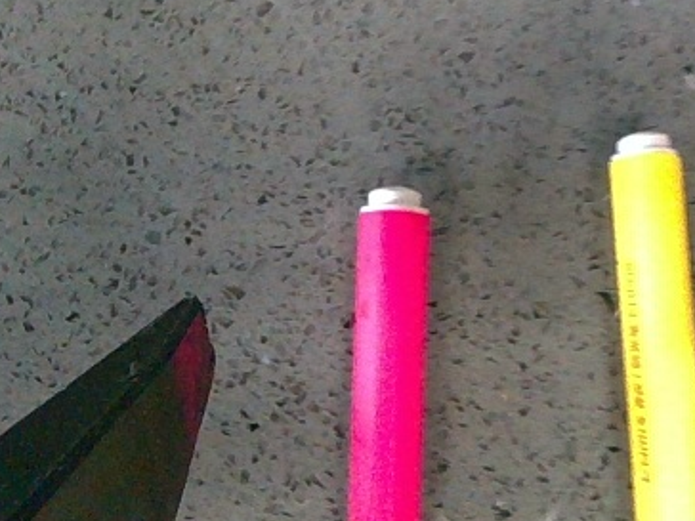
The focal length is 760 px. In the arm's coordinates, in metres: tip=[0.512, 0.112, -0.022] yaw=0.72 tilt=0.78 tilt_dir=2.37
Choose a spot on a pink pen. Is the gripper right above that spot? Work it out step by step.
Pink pen: at (396, 226)
Spot straight below the gripper: (503, 336)
Offset right in the picture ≈ -0.023 m
Offset up in the picture ≈ 0.023 m
Picture right, in the arm's axes = (cos(yaw), sin(yaw)) = (cos(0.72), sin(0.72)) = (0.752, 0.659)
Picture up, in the arm's axes = (-sin(yaw), cos(yaw)) = (-0.659, 0.752)
Move = offset right × picture right + offset up × picture up = -0.023 × (0.752, 0.659) + 0.023 × (-0.659, 0.752) = (-0.032, 0.002) m
New position = tip + move = (0.512, 0.112) + (-0.032, 0.002) = (0.480, 0.114) m
Length of the move = √((-0.032)² + 0.002²) = 0.032 m
Lined up (within 0.02 m)? 0.032 ≥ 0.02, so no
